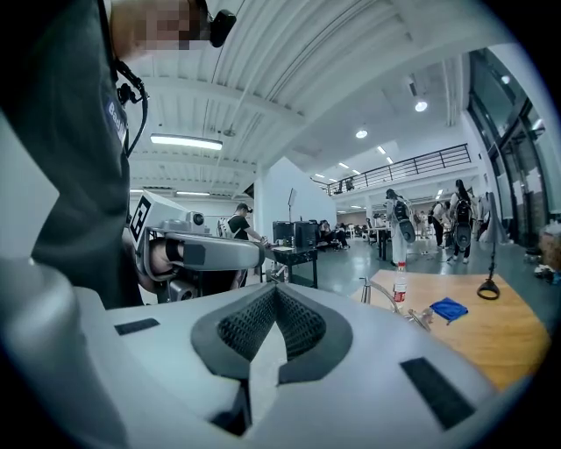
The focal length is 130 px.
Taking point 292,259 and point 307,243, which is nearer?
point 292,259

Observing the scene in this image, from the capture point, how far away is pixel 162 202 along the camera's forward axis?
13.2 centimetres

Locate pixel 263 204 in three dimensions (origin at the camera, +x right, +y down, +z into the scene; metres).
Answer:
(-0.354, -0.373, 2.919)

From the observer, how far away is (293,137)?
1890mm

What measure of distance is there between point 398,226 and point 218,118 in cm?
350.9

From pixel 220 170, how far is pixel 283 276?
9.720 feet

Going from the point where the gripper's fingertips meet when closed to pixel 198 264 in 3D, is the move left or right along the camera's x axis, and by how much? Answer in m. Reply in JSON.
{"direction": "left", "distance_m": 0.063}

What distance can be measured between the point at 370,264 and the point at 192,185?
17.101 ft

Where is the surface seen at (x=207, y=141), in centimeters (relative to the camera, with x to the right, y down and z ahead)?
(-105.2, -116.9, 163.0)

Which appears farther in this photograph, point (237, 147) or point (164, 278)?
point (237, 147)

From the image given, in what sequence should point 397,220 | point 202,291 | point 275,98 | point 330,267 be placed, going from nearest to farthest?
point 202,291, point 275,98, point 397,220, point 330,267

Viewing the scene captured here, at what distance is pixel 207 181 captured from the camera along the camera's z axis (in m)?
3.737

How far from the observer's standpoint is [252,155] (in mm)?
2699

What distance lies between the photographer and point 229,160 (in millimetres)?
2727

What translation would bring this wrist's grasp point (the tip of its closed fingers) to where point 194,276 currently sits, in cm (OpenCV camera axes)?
(-10.2, 1.8, 3.9)

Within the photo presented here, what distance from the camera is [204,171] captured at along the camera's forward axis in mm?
3096

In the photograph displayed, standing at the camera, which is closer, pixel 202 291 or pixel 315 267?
pixel 202 291

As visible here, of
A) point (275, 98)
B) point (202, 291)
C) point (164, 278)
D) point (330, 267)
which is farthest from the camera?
point (330, 267)

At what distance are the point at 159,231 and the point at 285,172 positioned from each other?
362.1 cm

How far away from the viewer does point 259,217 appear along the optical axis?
2.974m

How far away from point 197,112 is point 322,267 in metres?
3.536

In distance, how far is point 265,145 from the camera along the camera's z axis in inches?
93.10

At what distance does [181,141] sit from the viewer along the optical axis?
147.7 centimetres

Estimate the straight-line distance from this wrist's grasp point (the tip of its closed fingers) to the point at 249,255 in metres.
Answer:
0.030

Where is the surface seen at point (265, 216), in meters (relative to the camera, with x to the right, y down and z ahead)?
(-0.316, -0.119, 2.944)

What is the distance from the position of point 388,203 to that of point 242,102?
114.08 inches

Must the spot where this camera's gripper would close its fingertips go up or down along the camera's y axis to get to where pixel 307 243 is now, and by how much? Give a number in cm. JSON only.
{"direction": "down", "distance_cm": 56.6}
